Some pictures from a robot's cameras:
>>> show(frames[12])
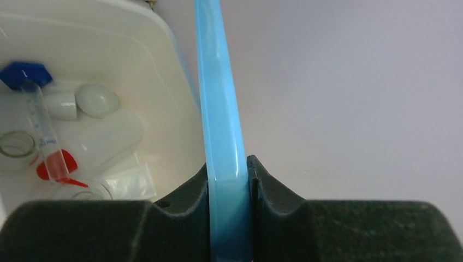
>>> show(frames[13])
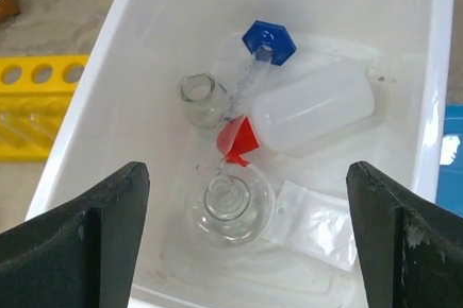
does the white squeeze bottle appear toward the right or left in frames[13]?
right

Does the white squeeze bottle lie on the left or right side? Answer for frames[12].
left

